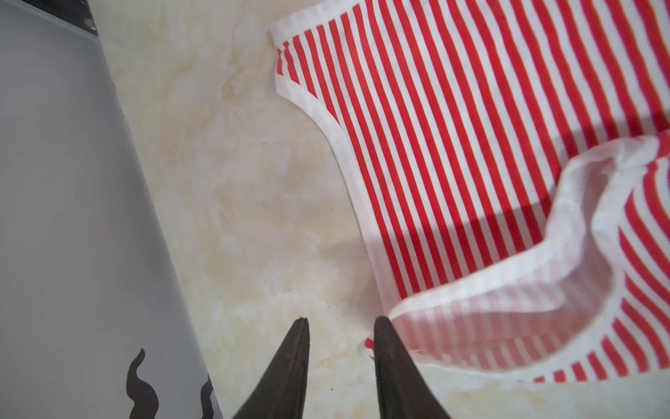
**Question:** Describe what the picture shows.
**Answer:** A red and white striped garment with white trim lies on a pale, marbled surface, with dark gripper fingers at the bottom edge and a grey area on the left.

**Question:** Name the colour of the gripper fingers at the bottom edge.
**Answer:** Black.

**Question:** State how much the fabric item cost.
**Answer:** Can't tell from the photo.

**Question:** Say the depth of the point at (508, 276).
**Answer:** 139 mm, roughly.

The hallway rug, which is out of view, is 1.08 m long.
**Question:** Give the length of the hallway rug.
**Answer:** The hallway rug is 1.08 m long.

